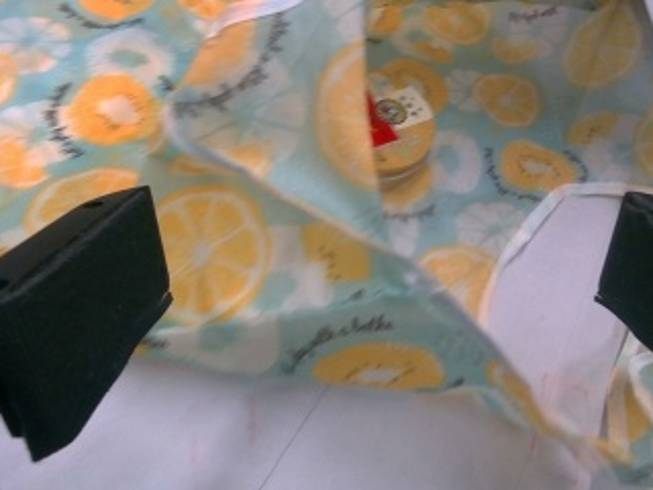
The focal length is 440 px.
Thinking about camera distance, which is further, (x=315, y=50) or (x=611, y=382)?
(x=611, y=382)

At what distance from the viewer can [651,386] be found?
0.700 ft

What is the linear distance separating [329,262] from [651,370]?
19.1cm

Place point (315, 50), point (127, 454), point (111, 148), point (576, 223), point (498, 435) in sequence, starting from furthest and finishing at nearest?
point (576, 223) > point (111, 148) > point (498, 435) > point (127, 454) > point (315, 50)

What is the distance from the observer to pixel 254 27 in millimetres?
153

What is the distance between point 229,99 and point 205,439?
131 millimetres

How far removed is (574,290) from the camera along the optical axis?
0.236m

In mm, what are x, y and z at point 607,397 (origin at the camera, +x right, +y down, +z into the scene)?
(139, 75, 210)

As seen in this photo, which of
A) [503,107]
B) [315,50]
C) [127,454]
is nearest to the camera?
[315,50]

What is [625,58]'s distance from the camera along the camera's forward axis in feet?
0.825

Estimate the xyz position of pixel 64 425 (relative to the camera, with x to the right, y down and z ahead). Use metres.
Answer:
(-0.037, 0.026, 0.064)

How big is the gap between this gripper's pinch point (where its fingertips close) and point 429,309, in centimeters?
4.9

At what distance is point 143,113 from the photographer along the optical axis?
0.243 m

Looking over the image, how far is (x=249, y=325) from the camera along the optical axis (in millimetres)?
154

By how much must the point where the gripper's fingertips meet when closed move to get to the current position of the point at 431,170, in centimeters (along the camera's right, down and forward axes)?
(5.0, -3.9, 14.7)

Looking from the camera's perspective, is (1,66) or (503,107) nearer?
(1,66)

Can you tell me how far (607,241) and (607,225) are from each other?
11 mm

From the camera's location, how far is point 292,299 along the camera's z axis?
5.95 inches

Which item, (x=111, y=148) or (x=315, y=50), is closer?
(x=315, y=50)

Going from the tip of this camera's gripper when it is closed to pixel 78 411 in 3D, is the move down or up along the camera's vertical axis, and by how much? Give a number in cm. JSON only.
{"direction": "down", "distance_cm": 2.9}

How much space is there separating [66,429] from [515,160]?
26.7cm

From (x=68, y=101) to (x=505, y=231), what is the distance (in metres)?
0.243

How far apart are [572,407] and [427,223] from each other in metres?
0.115

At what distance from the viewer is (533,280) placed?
0.768 ft

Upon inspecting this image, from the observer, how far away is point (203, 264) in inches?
6.21

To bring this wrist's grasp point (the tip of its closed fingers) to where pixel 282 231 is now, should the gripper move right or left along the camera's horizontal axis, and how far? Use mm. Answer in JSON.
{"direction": "left", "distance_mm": 26}

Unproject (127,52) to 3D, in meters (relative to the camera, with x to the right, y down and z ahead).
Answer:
(-0.114, -0.111, 0.260)
